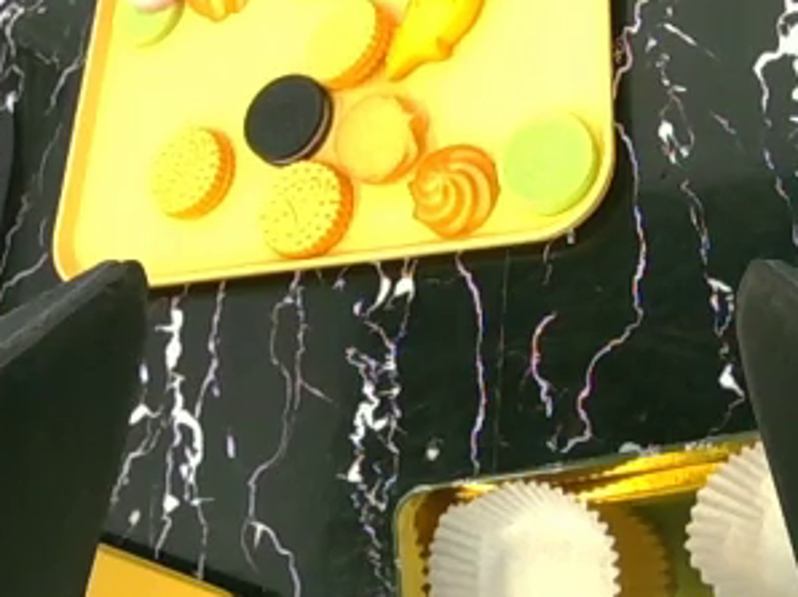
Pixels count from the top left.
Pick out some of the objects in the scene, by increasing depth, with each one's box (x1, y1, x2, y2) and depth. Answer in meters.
1. green macaron: [501, 112, 600, 217], 0.438 m
2. orange toy cookie: [410, 145, 498, 238], 0.449 m
3. orange toy cookie: [335, 94, 426, 182], 0.476 m
4. orange toy cookie: [260, 161, 353, 260], 0.483 m
5. orange toy cookie: [153, 126, 236, 220], 0.530 m
6. green macaron: [118, 0, 185, 46], 0.590 m

